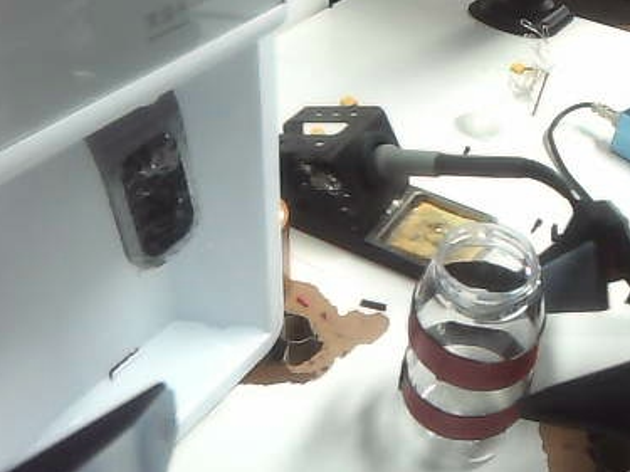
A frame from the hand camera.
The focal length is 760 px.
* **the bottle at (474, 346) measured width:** 6 cm.
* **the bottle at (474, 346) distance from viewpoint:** 34 cm.
